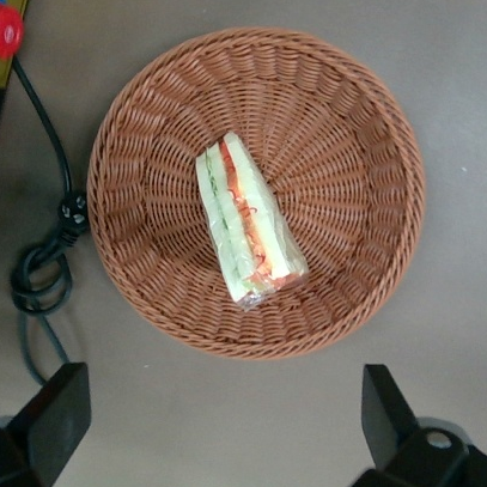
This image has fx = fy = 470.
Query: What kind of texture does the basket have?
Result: It has a woven wicker texture with strands radiating out from the middle.
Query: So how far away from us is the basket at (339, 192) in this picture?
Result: 0.436m
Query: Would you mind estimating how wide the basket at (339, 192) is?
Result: 0.289m
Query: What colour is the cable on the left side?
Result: Dark, nearly black
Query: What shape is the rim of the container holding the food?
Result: Round, like a circle
